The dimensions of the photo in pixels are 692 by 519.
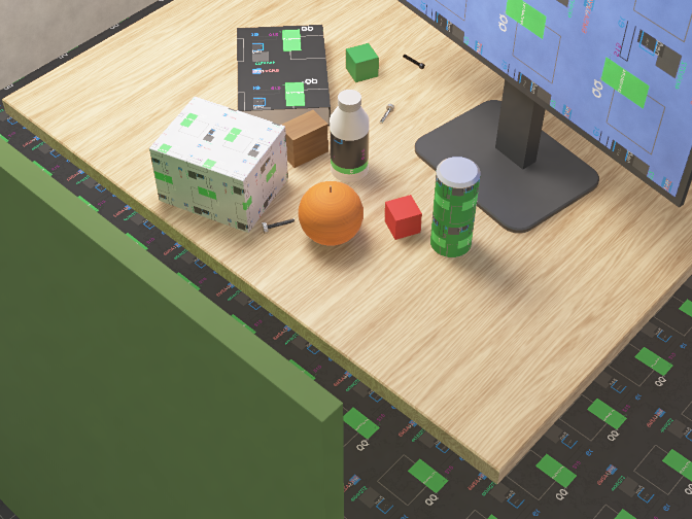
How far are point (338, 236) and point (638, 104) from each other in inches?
15.51

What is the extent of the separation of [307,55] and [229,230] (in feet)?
1.090

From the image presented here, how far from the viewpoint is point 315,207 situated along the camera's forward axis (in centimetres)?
132.8

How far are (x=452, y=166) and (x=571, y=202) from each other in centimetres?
22.2

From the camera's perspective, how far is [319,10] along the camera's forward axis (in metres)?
1.709

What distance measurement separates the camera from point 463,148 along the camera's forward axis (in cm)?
148.4

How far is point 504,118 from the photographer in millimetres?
1436

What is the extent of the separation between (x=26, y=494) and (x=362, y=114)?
80.9 centimetres

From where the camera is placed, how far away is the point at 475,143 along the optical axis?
149.1 centimetres

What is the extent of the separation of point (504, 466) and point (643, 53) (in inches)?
18.69

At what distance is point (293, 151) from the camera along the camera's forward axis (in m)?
1.450

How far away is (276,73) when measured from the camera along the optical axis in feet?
5.085

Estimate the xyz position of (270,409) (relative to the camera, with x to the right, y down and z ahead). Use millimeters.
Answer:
(-53, 104, 747)

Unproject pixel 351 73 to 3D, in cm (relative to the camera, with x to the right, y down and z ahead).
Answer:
(0.8, -27.6, 159.5)

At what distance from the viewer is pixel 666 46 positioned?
3.688 feet

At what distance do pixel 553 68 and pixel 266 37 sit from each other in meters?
0.497

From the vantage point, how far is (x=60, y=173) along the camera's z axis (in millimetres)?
2429

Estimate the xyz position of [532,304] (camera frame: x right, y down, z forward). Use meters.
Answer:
(0.230, 0.055, 1.315)
